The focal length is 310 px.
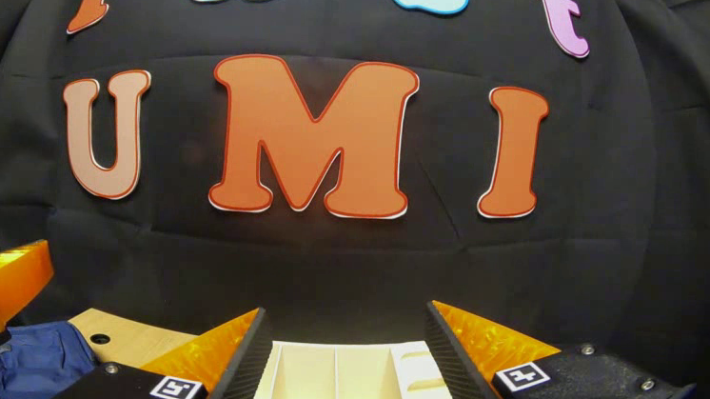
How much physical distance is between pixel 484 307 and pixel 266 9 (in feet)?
2.837

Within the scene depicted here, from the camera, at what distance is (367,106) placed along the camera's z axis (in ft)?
1.615

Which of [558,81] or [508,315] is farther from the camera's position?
[508,315]

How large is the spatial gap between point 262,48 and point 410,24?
0.281m

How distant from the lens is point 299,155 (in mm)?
495

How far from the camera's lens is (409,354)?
0.383 meters

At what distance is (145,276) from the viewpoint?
0.538m

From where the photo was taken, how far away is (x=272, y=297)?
0.565 m

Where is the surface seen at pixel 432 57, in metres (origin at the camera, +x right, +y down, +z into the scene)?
(0.150, -0.295, 0.495)

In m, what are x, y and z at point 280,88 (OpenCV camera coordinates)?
(-0.123, -0.210, 0.464)

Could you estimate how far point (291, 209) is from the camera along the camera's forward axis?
521 millimetres

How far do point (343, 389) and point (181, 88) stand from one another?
25.41 inches

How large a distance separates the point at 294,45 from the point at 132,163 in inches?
15.70

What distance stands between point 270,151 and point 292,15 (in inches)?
11.33

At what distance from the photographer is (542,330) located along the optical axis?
0.720 metres

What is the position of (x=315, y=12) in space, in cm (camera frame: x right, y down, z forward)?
(-6.5, -37.9, 44.6)

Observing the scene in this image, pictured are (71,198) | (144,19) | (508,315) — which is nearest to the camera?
(144,19)

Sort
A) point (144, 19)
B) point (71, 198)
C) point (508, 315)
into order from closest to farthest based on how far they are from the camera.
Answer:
point (144, 19) → point (71, 198) → point (508, 315)

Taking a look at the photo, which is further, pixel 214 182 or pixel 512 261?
pixel 512 261

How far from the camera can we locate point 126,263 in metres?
0.525

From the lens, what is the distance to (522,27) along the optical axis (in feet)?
1.672

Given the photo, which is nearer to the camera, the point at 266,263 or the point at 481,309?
the point at 266,263

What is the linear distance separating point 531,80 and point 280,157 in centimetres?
56.4
